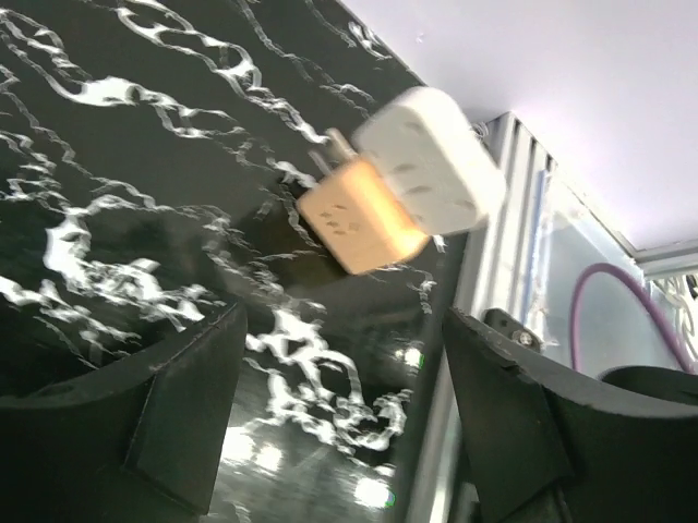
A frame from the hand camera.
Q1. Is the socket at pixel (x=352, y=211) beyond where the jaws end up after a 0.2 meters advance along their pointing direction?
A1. No.

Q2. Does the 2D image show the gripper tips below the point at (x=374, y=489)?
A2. No.

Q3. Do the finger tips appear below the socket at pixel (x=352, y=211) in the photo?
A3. Yes.

